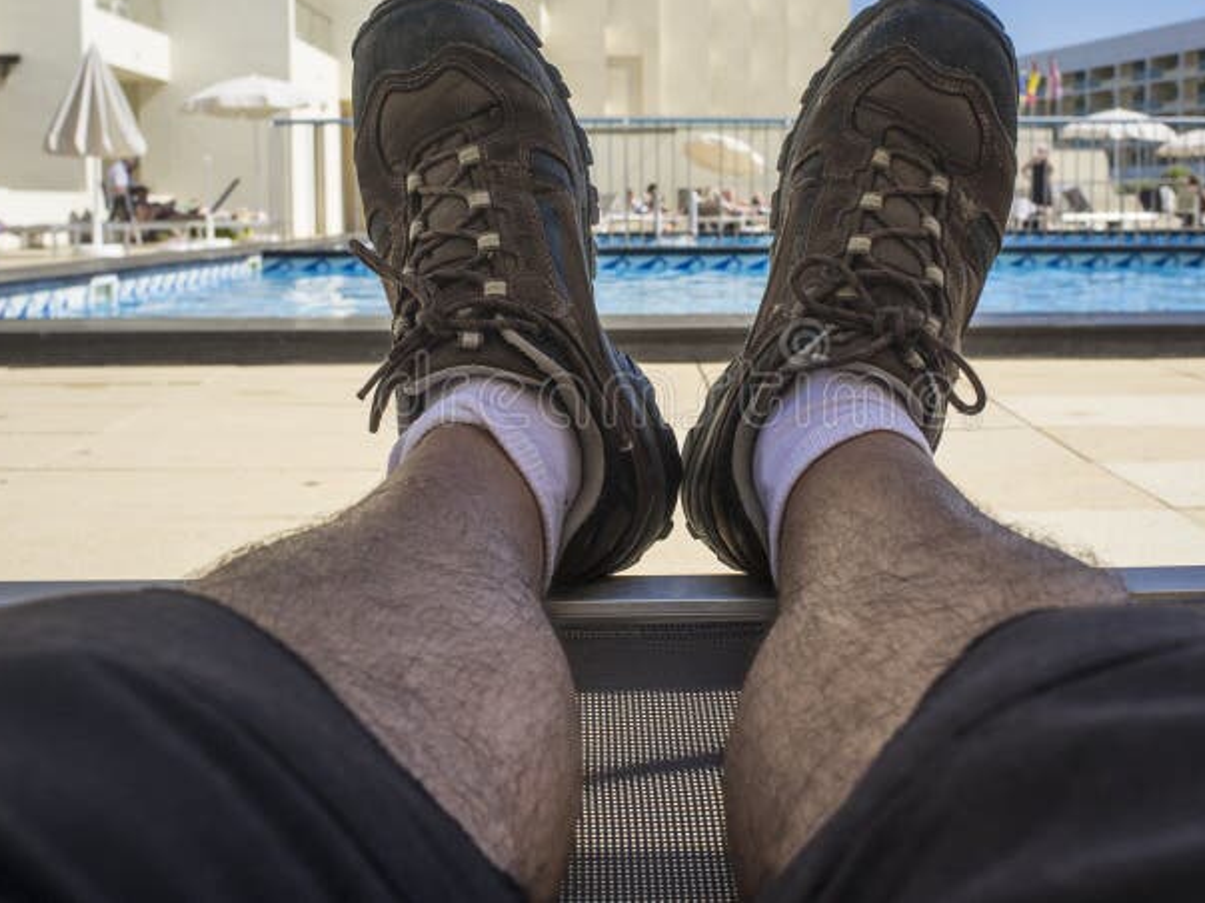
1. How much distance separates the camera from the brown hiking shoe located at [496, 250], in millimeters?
843 millimeters.
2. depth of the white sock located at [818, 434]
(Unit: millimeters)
720 millimeters.
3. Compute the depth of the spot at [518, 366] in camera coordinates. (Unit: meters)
0.775 meters.
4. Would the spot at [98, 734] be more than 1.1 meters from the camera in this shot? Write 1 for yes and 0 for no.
0
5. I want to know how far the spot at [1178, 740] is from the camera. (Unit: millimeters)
451 millimeters.
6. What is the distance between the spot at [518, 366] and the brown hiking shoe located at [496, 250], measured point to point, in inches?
3.5 inches.
